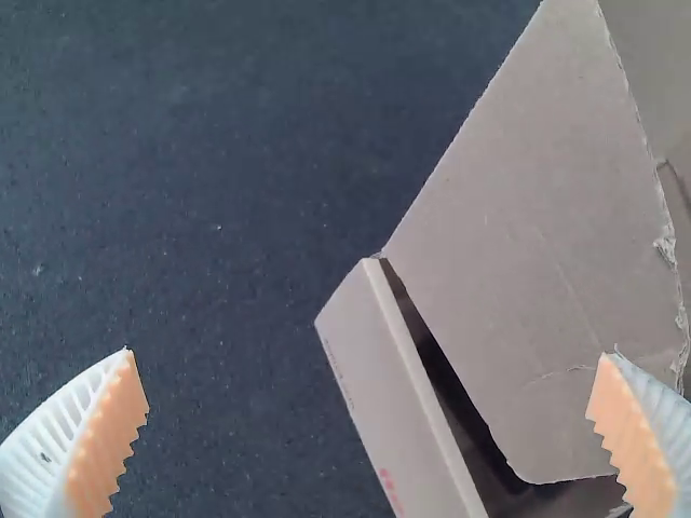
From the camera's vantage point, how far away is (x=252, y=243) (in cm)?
27.8

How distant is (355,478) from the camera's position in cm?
25.7

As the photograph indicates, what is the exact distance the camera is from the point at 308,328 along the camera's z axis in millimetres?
273

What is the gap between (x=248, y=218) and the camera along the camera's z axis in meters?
0.28

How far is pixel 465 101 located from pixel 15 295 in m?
0.28

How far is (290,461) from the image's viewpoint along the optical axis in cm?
25.1

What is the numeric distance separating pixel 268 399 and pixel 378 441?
0.05 m

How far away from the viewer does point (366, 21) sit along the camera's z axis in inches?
13.46

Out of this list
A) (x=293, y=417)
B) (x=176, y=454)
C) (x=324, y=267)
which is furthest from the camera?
(x=324, y=267)

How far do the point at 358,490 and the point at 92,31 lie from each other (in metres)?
0.29

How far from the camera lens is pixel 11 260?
23.7 centimetres

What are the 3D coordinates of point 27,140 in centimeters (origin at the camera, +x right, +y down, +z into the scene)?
(-18.2, -6.8, 25.6)

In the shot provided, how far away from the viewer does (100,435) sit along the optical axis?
9.9 centimetres

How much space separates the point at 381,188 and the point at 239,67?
0.10m

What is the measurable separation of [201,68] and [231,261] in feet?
0.37

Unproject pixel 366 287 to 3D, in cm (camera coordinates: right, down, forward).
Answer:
(-0.2, 0.6, 19.6)

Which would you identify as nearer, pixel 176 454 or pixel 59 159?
pixel 176 454

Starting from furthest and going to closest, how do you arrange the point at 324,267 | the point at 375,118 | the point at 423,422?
1. the point at 375,118
2. the point at 324,267
3. the point at 423,422

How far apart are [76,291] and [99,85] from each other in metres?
0.12

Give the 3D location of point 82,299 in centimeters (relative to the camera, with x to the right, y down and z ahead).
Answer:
(-13.3, 1.4, 24.4)

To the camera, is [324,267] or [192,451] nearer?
[192,451]

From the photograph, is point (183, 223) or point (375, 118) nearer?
point (183, 223)

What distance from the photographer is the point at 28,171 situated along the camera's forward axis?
252 millimetres
